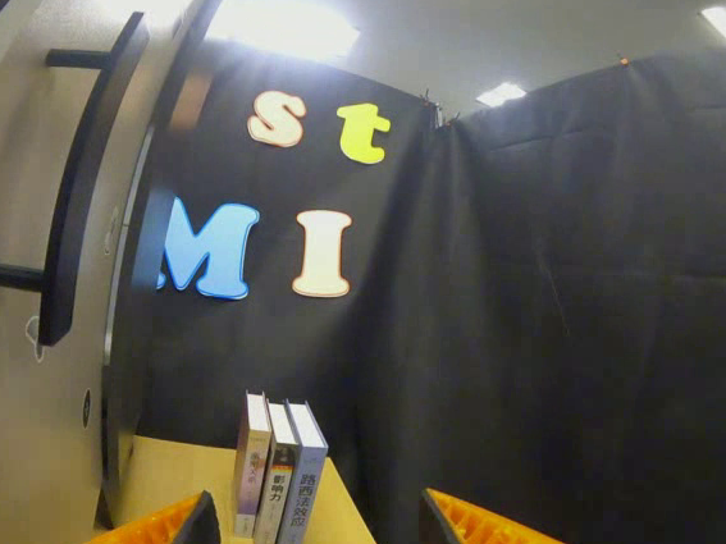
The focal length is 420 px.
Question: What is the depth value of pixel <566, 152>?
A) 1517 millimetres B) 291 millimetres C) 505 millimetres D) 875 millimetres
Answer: D) 875 millimetres

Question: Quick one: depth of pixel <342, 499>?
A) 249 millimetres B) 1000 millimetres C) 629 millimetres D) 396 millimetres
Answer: C) 629 millimetres

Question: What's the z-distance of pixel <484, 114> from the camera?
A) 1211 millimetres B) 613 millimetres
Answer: A) 1211 millimetres

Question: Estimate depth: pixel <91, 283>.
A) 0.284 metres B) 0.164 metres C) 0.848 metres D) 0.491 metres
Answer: A) 0.284 metres

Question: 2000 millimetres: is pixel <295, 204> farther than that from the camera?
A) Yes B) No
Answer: B) No

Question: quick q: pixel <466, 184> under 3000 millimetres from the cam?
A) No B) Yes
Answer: B) Yes

